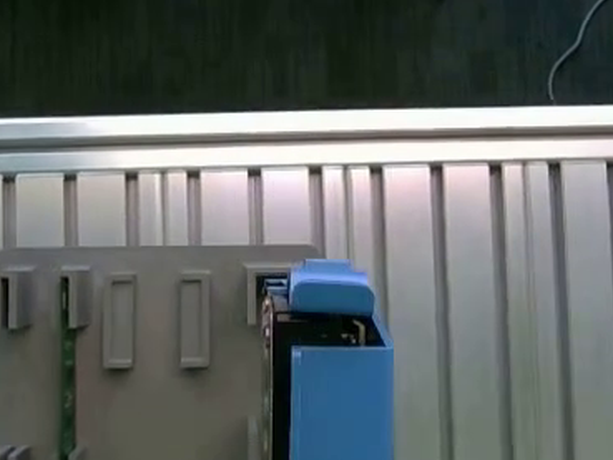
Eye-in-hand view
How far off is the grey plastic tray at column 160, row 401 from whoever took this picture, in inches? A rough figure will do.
Approximately 16 inches.
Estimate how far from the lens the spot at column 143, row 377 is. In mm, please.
Approximately 401 millimeters.
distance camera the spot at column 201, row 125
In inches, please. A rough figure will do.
Approximately 17 inches.
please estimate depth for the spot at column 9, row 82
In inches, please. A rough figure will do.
Approximately 48 inches.
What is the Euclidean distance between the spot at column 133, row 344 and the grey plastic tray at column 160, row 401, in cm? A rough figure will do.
Approximately 4 centimeters.
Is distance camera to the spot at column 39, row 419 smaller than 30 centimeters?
No.
